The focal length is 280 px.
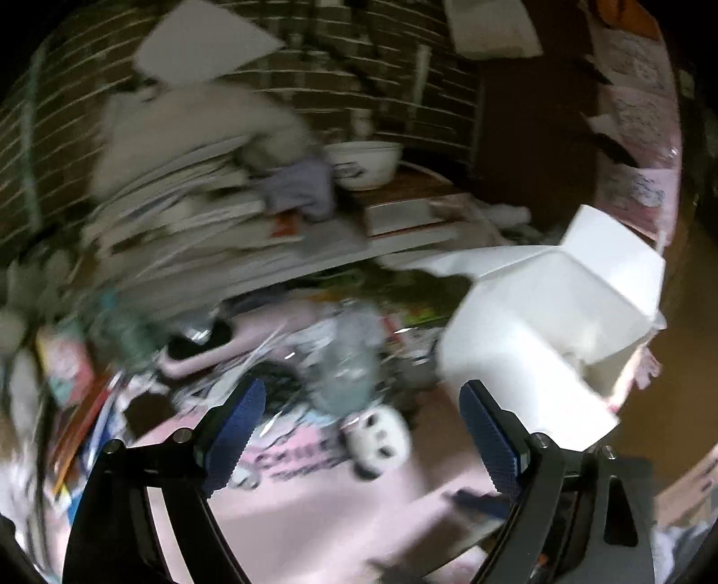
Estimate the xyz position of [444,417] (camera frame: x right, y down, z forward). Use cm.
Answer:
(8.5, 11.0, 25.1)

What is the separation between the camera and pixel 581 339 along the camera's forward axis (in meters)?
0.244

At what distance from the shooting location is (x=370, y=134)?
22.35 inches

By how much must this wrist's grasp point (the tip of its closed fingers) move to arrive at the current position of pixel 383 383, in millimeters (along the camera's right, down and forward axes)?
(26, 47, 153)

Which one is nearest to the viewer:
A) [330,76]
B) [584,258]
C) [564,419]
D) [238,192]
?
[564,419]

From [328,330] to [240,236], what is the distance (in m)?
0.156

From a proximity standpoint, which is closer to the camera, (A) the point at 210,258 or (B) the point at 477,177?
(A) the point at 210,258

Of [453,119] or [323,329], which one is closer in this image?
[323,329]

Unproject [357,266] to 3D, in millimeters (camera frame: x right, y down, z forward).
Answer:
(-1, -62, 422)

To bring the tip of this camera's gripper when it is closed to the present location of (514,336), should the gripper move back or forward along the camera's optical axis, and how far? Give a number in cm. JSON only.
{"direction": "forward", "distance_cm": 2.9}

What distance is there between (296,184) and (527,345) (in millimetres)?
316

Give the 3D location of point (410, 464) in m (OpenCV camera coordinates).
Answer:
(0.045, 0.138, 0.211)

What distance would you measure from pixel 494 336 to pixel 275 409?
0.641 ft

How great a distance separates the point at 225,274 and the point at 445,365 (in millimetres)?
242

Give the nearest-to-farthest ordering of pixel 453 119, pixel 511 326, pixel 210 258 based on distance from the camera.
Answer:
pixel 511 326, pixel 210 258, pixel 453 119

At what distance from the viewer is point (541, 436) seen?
0.069m

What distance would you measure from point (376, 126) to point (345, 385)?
2.007 ft

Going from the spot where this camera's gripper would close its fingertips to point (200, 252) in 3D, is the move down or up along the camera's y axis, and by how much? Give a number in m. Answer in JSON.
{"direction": "up", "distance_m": 0.098}

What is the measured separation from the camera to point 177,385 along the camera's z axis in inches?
9.68

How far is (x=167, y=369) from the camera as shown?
9.54 inches

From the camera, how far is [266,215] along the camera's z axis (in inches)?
12.85

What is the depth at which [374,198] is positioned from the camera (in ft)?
1.101

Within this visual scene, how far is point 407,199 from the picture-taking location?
0.338 m

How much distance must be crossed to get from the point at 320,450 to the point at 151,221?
325mm

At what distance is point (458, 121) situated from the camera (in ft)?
2.044

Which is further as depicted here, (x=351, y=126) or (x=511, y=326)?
(x=351, y=126)

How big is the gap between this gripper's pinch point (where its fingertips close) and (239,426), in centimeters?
6.2
